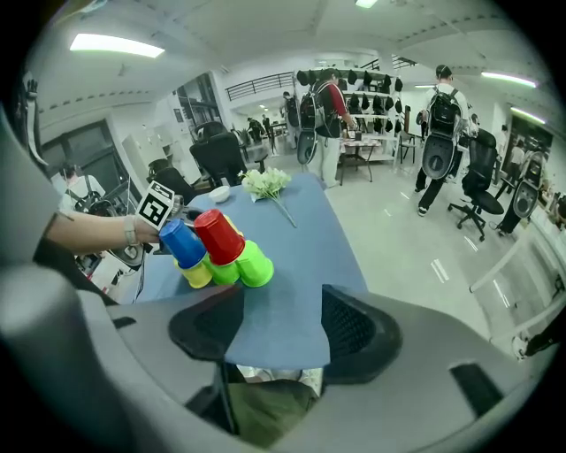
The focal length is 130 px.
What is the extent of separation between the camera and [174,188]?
1.138 meters

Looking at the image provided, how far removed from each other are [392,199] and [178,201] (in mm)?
2162

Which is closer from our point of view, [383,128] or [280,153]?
[383,128]

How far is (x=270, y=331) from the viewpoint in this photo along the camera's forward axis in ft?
0.605

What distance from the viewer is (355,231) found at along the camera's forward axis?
1.275 m

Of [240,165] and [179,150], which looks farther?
[179,150]

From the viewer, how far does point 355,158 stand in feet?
6.661

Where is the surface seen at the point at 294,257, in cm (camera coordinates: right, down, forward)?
(2.8, 8.1, 29.2)

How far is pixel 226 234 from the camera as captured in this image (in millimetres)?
201

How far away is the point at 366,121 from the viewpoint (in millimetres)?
1932

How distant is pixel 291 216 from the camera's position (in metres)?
0.408

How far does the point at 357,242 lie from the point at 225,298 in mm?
1345

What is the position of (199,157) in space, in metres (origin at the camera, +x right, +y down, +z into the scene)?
(-0.743, -0.579, 1.016)

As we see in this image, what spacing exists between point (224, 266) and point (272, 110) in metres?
5.071

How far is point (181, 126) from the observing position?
2843 millimetres

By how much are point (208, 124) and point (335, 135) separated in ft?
4.638

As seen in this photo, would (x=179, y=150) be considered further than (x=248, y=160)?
No
